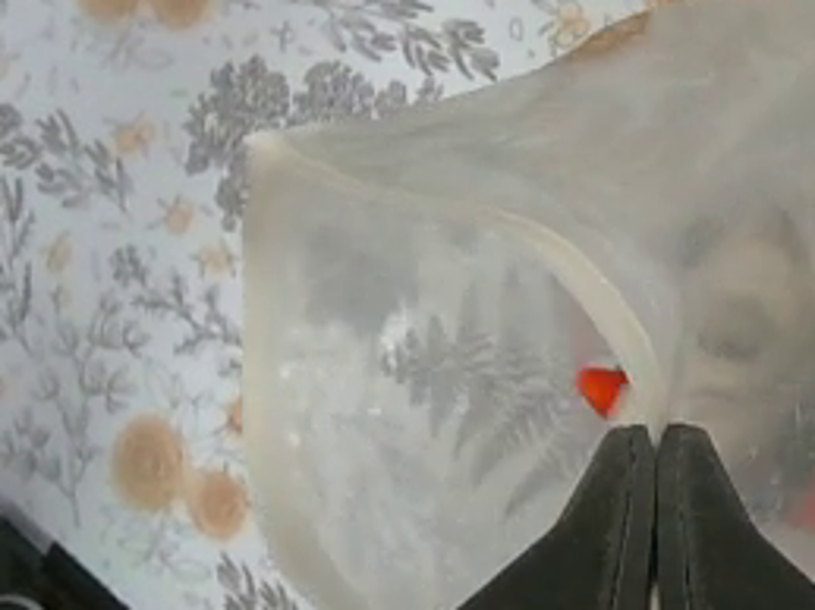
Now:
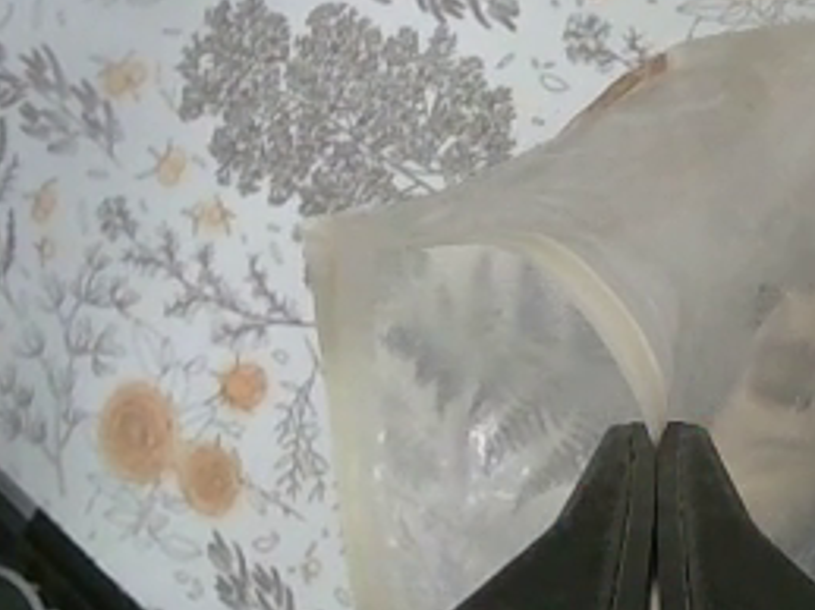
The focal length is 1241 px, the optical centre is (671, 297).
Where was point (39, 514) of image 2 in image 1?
[55, 547]
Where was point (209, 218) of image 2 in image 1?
[215, 262]
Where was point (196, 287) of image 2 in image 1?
[203, 326]
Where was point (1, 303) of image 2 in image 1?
[18, 350]
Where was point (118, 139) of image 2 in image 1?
[129, 194]
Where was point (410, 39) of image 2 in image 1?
[400, 91]
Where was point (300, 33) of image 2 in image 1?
[298, 90]
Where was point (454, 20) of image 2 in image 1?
[440, 73]
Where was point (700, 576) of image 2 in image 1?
on the gripper
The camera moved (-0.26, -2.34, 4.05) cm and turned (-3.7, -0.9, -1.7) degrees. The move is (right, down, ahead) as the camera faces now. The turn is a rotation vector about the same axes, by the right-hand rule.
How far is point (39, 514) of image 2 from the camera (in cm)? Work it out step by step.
Same point in image 1: (55, 547)
Lens distortion: small
Without the rotation = (55, 547) rotated by (3.7, 0.9, 1.7) degrees = (79, 445)
Shift in y = 445 - 514 = -69 px
Pixels from centre = 445 - 297 = 148 px
Depth = (focal length * move down - pixels from centre * move ahead) / shift = (1241 * (-2.34) - 148 * 4.05) / (-69) = (-2903.94 - 599.4) / (-69) = -3503.34 / (-69) = 50.8 cm
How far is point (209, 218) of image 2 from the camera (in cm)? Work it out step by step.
Same point in image 1: (215, 262)
Lens distortion: small
Without the rotation = (215, 262) rotated by (3.7, 0.9, 1.7) degrees = (238, 169)
Shift in y = 169 - 218 = -49 px
Pixels from centre = 169 - 297 = -128 px
Depth = (focal length * move down - pixels from centre * move ahead) / shift = (1241 * (-2.34) - (-128) * 4.05) / (-49) = (-2903.94 - (-518.4)) / (-49) = -2385.54 / (-49) = 48.7 cm
